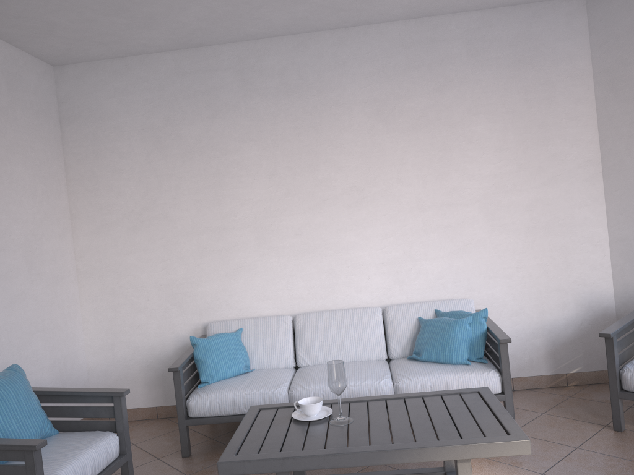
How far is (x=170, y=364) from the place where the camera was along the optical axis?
4386 millimetres

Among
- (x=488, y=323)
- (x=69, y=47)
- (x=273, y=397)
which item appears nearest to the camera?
(x=273, y=397)

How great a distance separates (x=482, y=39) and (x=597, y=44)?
0.83 m

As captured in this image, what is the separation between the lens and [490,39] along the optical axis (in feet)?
13.6

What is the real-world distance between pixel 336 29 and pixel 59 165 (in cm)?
242

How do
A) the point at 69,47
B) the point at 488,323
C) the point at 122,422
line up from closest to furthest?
1. the point at 122,422
2. the point at 488,323
3. the point at 69,47

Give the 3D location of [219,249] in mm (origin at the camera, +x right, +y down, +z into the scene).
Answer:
(-770, 95, 4333)

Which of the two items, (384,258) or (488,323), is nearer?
(488,323)

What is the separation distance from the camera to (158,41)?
4101mm

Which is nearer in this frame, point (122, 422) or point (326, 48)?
point (122, 422)

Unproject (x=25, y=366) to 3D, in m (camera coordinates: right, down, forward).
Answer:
(-1.94, 0.86, 3.66)

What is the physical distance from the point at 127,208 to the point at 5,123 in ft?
3.42

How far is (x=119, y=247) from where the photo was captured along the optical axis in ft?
14.4

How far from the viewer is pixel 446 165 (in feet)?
13.7

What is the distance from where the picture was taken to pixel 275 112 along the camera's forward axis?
4.27 metres

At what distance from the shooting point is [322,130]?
4.25m

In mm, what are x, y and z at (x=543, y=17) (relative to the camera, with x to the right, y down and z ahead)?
(1692, -1651, 4106)

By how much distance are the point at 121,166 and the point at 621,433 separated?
3937 mm

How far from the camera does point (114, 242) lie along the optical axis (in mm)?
4398

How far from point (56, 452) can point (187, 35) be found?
289 cm

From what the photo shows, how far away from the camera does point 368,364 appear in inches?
149

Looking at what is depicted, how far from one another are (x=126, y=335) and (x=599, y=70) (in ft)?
13.6
